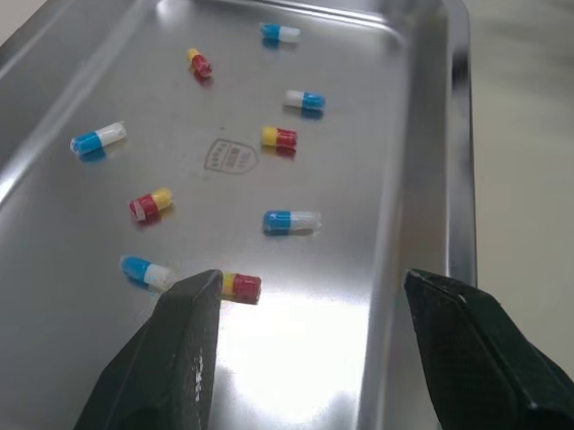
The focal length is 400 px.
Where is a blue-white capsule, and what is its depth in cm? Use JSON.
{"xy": [307, 101], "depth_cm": 19.8}
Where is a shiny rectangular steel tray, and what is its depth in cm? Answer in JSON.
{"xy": [318, 368], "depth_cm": 13.1}
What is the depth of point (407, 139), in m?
0.188
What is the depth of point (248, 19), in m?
0.241
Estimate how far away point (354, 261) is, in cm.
15.4
